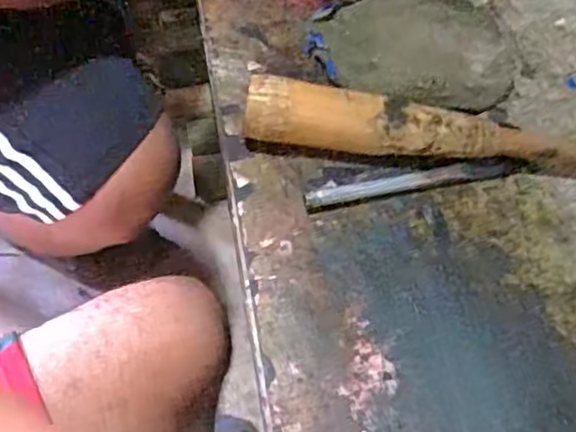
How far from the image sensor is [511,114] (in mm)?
579

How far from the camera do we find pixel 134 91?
68.3 centimetres

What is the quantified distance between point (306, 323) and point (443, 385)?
0.099 metres

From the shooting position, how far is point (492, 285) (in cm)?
49.7

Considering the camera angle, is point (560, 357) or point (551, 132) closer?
point (560, 357)

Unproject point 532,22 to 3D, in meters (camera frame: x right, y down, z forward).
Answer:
(0.237, -0.188, 0.645)

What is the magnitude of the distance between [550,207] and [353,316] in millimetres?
191

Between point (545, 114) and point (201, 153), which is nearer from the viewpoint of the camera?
point (545, 114)

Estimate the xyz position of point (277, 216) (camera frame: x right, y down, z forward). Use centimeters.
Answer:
(-0.8, 0.0, 50.3)

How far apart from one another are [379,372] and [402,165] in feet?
0.539

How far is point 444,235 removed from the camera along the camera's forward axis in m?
0.513

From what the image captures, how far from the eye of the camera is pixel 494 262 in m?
0.505

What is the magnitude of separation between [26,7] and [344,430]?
43.5 cm

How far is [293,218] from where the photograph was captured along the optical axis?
0.502 metres

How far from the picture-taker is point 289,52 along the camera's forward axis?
0.592m

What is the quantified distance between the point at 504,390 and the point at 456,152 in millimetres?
180

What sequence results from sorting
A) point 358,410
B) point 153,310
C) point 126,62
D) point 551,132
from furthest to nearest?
point 126,62
point 551,132
point 153,310
point 358,410

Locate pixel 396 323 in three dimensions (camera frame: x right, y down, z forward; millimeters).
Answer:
(75, 74, 470)

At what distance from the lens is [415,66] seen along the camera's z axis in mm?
568

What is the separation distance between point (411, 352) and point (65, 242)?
0.397 m

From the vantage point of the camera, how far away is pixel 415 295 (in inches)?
18.99

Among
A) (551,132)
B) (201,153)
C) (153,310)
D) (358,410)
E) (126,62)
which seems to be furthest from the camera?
(201,153)
